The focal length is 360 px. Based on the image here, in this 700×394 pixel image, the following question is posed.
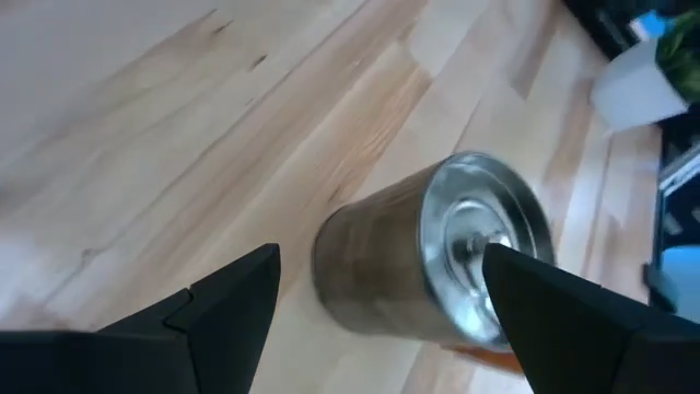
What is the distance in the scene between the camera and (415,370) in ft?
0.730

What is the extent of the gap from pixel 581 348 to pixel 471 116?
280 mm

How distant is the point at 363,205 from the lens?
0.602 feet

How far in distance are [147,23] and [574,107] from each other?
0.449 m

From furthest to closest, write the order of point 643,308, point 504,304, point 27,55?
point 27,55, point 504,304, point 643,308

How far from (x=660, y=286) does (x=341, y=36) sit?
0.435 m

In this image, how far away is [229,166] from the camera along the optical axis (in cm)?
19.9

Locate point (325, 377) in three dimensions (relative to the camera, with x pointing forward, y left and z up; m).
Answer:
(0.194, 0.015, -0.097)

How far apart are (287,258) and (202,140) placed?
3.17 inches

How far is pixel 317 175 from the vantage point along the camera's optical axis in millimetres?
225

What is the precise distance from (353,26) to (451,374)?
263 millimetres

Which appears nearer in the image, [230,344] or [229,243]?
[230,344]

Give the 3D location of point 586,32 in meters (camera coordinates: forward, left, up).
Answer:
(0.513, -0.343, 0.247)

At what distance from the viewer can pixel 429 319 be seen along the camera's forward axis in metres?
0.135

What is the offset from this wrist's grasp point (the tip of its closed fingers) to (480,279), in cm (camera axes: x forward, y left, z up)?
(2.8, -4.0, -1.2)

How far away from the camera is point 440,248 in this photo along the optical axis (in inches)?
5.22

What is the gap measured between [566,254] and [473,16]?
0.257 meters

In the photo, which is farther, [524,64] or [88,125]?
[524,64]

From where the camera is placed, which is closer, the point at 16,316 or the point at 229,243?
the point at 16,316

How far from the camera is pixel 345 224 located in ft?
0.618

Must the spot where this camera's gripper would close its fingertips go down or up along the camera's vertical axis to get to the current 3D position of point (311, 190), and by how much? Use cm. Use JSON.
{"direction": "up", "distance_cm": 2.5}

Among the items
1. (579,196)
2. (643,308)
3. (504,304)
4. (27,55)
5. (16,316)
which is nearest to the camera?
(643,308)

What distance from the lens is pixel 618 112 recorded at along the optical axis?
1.442 ft

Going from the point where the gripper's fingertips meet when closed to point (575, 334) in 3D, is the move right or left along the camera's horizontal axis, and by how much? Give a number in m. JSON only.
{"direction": "right", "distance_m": 0.034}

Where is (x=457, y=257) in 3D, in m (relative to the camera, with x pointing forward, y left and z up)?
(0.136, -0.040, -0.022)

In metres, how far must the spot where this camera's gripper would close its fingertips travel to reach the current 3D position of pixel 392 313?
0.053

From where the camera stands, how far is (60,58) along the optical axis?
0.172 meters
